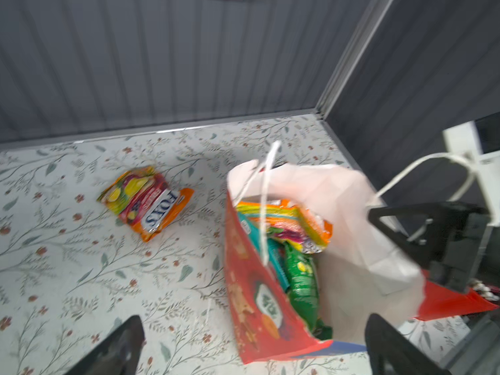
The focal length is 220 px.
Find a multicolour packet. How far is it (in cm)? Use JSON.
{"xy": [141, 198], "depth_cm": 44.4}
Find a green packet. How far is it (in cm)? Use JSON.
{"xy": [298, 262], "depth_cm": 29.1}
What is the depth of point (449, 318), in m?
0.52
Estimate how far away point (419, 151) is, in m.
0.60
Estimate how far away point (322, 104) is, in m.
0.84
